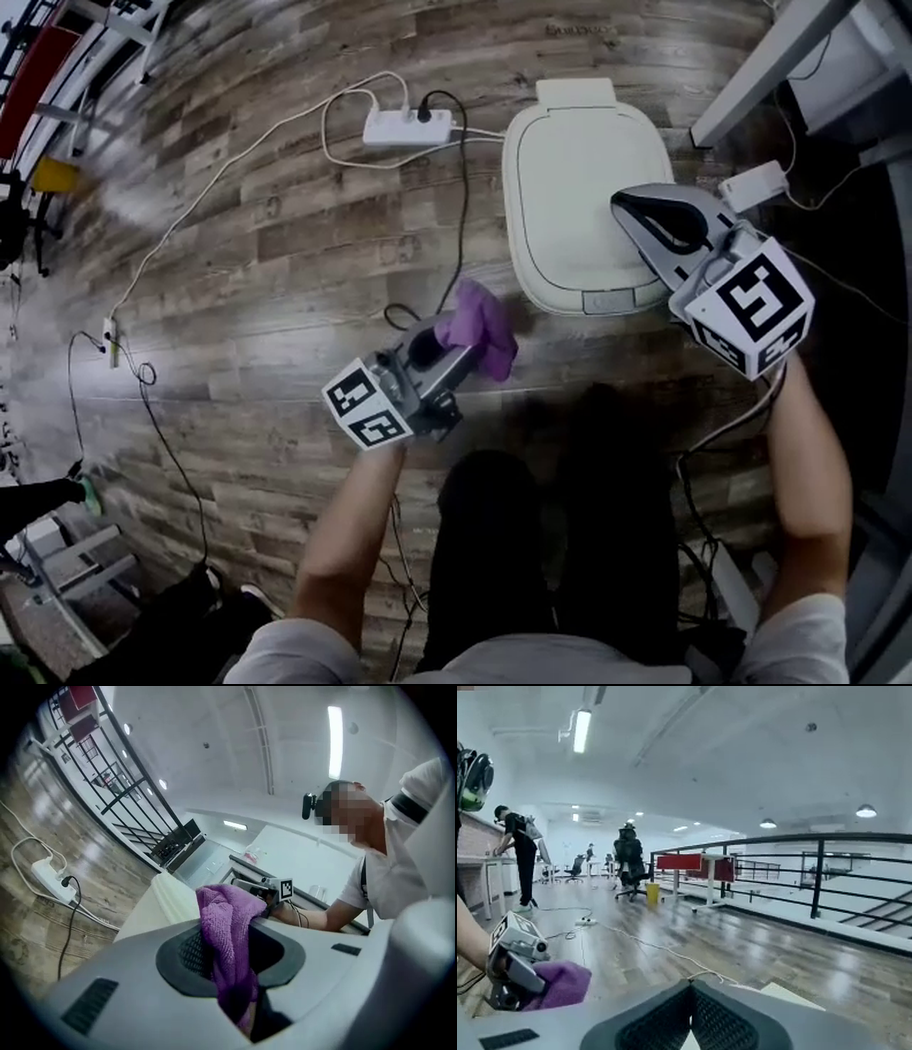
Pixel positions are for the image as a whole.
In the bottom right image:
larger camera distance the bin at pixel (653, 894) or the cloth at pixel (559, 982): the bin
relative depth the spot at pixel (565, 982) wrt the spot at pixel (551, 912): -1.78 meters
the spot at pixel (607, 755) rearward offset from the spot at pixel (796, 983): 3.04 meters
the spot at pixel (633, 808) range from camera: 4.66 meters
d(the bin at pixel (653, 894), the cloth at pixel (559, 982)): 2.69 meters
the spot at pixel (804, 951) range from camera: 1.03 meters
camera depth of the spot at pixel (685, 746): 3.72 meters
